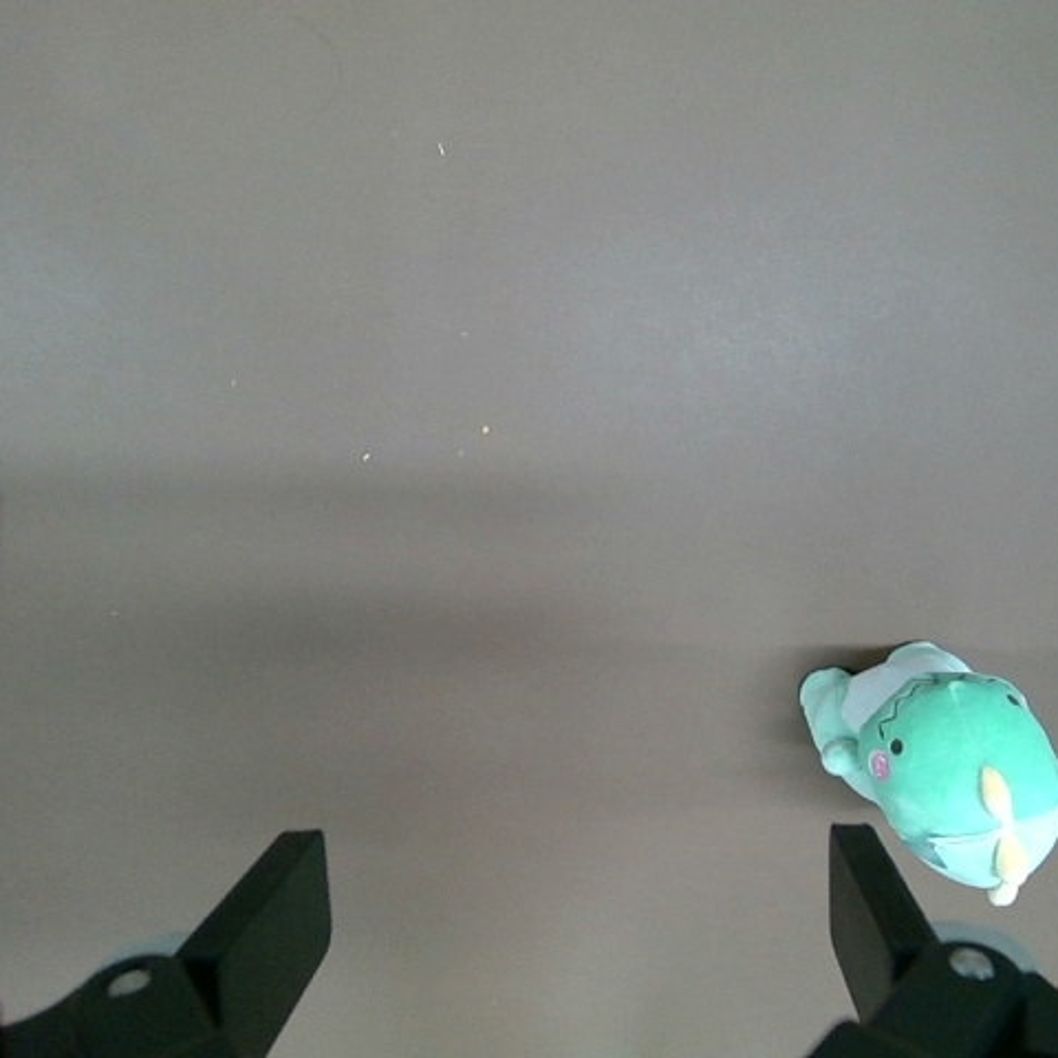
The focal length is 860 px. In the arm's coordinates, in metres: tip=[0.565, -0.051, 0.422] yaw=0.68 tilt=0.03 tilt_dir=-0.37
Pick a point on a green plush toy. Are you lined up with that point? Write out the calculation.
Green plush toy: pixel (937, 765)
Where the gripper would land: (603, 530)
Offset right in the picture ~ 0.171 m
Offset up in the picture ~ -0.101 m
Picture right, in the arm's axes = (cos(yaw), sin(yaw)) = (cos(0.68), sin(0.68)) = (0.778, 0.629)
Picture up, in the arm's axes = (-sin(yaw), cos(yaw)) = (-0.629, 0.778)
Move = offset right * picture right + offset up * picture up = 0.171 * (0.778, 0.629) + (-0.101) * (-0.629, 0.778) = (0.197, 0.029) m
New position = tip + move = (0.565, -0.051) + (0.197, 0.029) = (0.762, -0.022) m
Distance to move = sqrt(0.197**2 + 0.029**2) = 0.199 m
Lined up (within 0.02 m)? 0.199 >= 0.02, so no
